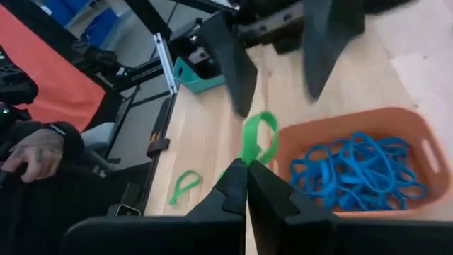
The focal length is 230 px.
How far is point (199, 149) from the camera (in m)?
0.418
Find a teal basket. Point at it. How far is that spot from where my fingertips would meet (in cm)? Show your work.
Where the fingertips would meet: at (249, 167), depth ≈ 10.9 cm
Teal basket: at (185, 75), depth ≈ 53.9 cm
Forward = object depth - fingertip depth = 53.9 - 10.9 = 43.0 cm
Right of the fingertips ≈ -10.9 cm
Down from the fingertips ≈ -14.3 cm
Distance = sqrt(forward^2 + right^2 + down^2) = sqrt(43.0^2 + (-10.9)^2 + (-14.3)^2) = 46.6 cm
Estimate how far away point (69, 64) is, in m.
2.105
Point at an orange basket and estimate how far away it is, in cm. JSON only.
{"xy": [386, 122], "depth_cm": 24.0}
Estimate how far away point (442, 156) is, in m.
0.192
